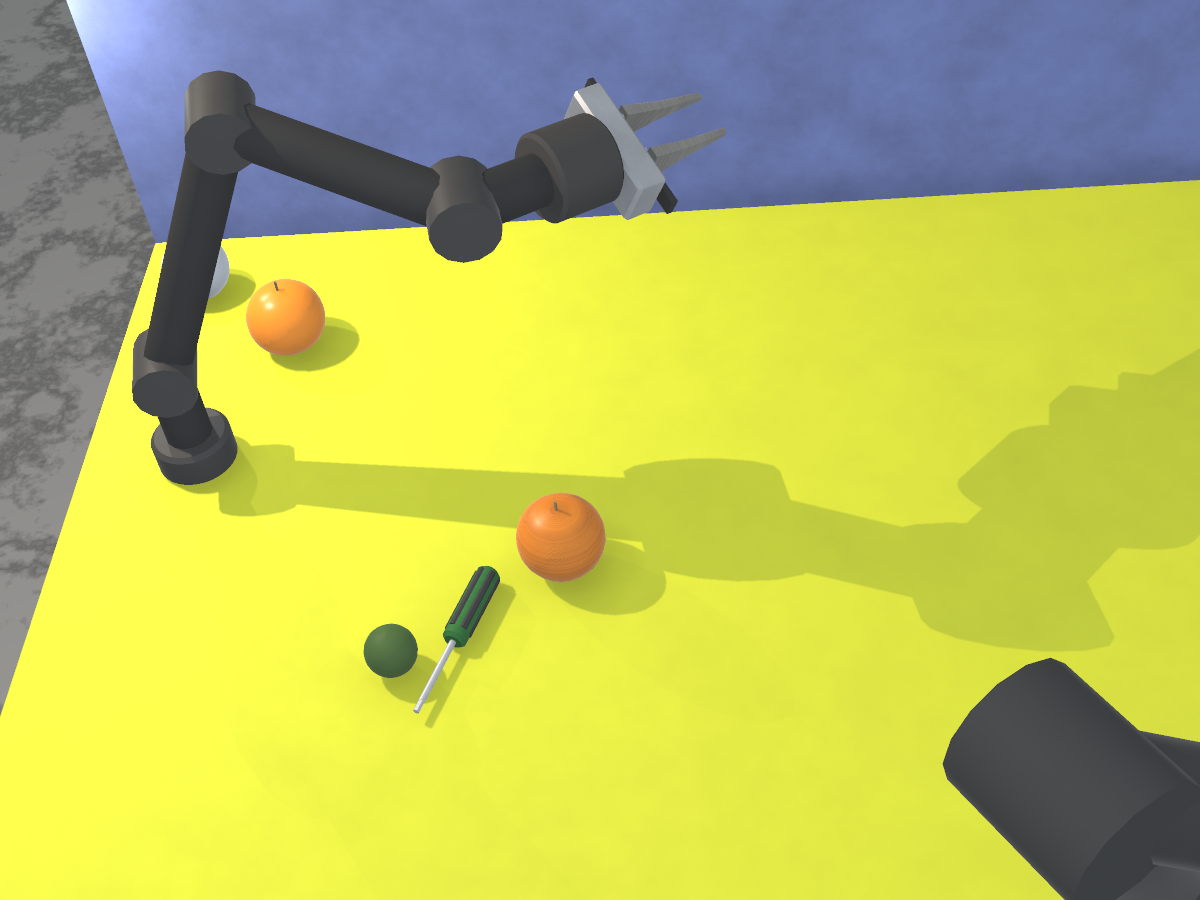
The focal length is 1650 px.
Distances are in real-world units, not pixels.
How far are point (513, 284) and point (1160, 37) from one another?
2.171 feet

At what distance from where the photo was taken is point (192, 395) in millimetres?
1416

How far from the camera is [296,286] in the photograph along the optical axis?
1.565 metres

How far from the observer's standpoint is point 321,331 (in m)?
1.581

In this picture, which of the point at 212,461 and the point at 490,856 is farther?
the point at 212,461

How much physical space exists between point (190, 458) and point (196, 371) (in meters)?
0.086

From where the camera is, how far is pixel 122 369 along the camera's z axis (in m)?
1.606

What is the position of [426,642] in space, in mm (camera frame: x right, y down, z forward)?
(-141, 156, 1338)

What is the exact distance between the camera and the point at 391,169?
1226 mm

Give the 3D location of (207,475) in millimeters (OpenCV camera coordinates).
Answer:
(-352, 23, 1479)

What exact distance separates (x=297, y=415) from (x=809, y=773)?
1.983 feet

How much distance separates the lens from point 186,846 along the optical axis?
1227 millimetres

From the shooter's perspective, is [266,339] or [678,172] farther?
[678,172]

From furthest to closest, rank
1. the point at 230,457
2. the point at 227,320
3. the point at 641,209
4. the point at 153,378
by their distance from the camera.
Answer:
the point at 227,320 > the point at 230,457 > the point at 153,378 > the point at 641,209

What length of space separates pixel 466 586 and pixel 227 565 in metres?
0.213

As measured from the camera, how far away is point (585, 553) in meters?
1.330

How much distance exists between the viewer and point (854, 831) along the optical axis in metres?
1.184
